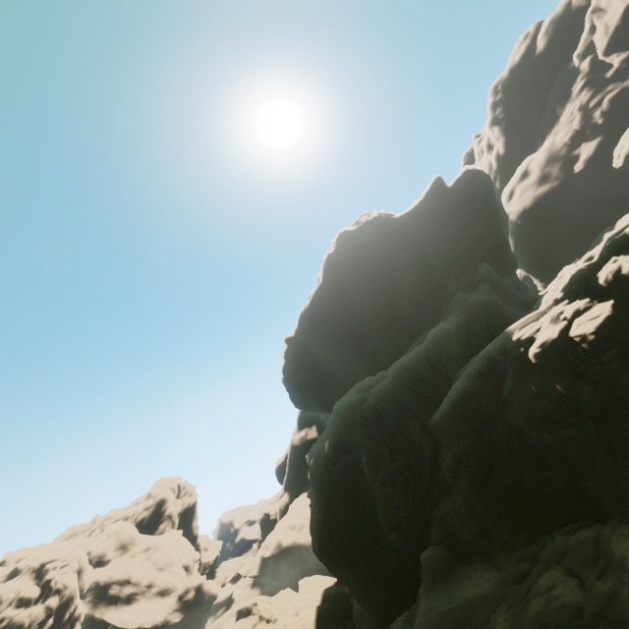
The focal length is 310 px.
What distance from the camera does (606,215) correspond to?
203 feet

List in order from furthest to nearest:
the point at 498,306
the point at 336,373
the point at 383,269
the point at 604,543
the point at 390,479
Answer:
1. the point at 336,373
2. the point at 383,269
3. the point at 498,306
4. the point at 390,479
5. the point at 604,543

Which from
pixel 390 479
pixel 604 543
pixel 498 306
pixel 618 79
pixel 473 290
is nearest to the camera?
pixel 604 543

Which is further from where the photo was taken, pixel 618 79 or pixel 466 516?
pixel 618 79

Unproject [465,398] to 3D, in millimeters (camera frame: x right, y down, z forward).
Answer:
(10283, 5728, 21438)

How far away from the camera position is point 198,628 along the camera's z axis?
74.4 m

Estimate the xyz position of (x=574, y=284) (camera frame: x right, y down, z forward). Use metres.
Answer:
(15.34, -1.77, 18.56)

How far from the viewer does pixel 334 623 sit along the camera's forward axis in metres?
36.2

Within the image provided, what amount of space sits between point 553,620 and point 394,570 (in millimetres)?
16808

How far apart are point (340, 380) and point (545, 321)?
35.3m

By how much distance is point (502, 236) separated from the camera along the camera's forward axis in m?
45.7

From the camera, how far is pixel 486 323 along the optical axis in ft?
107

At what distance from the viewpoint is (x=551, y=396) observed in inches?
650

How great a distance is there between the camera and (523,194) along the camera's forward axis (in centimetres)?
7612

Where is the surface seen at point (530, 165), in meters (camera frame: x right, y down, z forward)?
(52.26, -36.07, 76.19)

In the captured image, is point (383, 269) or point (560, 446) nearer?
point (560, 446)

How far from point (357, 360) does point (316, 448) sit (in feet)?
53.0

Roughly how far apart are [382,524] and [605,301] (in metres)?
22.4

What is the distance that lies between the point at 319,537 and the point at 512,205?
85614 millimetres

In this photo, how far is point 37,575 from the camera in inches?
2414

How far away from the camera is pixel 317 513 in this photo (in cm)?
2950

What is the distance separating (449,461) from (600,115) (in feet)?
253
